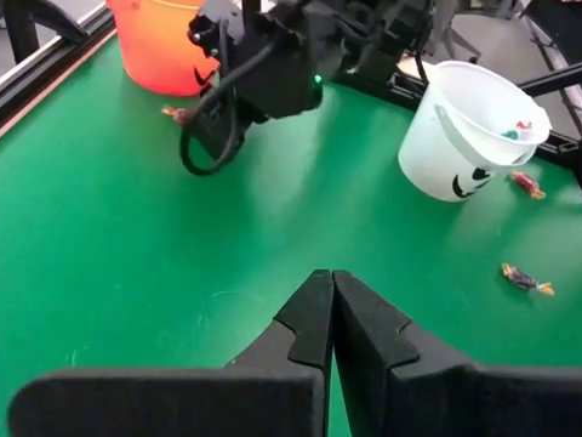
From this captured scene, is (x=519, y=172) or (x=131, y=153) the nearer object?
(x=131, y=153)

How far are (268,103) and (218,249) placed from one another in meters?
0.142

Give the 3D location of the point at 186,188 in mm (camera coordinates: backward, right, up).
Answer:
(-391, -104, 29)

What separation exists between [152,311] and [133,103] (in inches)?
10.00

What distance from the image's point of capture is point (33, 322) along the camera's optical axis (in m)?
0.282

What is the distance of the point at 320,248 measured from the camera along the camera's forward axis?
1.279 ft

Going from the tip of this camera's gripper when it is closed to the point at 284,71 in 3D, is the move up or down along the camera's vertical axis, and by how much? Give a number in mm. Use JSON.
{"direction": "up", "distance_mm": 121}

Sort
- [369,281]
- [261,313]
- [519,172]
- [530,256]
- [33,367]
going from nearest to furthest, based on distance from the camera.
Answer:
[33,367]
[261,313]
[369,281]
[530,256]
[519,172]

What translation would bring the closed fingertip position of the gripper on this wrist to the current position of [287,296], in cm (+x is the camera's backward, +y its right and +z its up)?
(-23.9, -1.5, -4.9)

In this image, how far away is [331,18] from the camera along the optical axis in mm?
277

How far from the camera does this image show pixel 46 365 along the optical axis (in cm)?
26.7

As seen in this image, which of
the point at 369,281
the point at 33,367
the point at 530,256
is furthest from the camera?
the point at 530,256

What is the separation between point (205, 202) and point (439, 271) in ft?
0.832

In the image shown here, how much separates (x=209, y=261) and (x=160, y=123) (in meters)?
0.184

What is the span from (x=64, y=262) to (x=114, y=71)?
0.264 meters

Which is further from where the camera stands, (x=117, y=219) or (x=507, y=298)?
(x=507, y=298)

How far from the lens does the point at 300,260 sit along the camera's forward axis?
0.374 metres

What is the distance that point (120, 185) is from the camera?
1.227ft

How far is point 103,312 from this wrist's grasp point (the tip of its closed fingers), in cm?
24.9

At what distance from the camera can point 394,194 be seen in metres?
0.469

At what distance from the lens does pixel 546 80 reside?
524 mm

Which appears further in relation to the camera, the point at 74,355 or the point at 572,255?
the point at 572,255

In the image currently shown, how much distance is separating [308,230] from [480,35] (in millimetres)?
3672

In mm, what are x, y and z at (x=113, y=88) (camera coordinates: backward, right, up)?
(-453, -203, 149)

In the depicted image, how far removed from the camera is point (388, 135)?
21.32 inches

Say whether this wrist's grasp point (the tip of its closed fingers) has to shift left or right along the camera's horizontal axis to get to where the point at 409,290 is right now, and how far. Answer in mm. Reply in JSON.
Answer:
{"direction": "right", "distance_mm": 105}

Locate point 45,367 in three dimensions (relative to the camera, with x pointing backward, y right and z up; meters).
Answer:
(-0.266, -0.166, -0.101)
